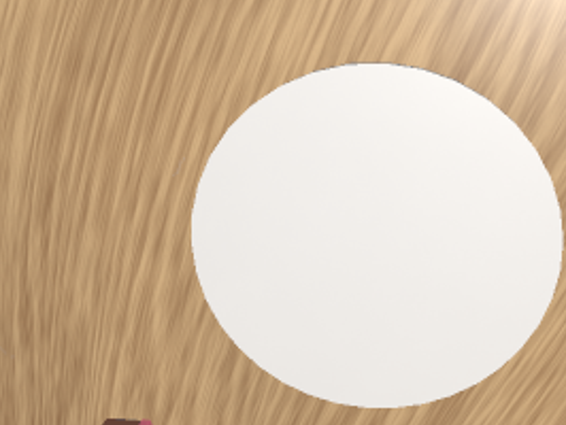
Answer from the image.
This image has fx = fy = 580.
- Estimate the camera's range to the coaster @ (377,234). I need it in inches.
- 5.5 inches
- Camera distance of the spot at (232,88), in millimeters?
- 140 millimeters
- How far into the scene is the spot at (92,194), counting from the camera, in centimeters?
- 15.9 centimeters
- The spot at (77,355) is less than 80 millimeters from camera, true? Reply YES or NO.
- NO
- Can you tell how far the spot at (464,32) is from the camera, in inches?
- 4.9 inches
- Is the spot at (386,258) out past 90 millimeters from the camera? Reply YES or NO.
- YES
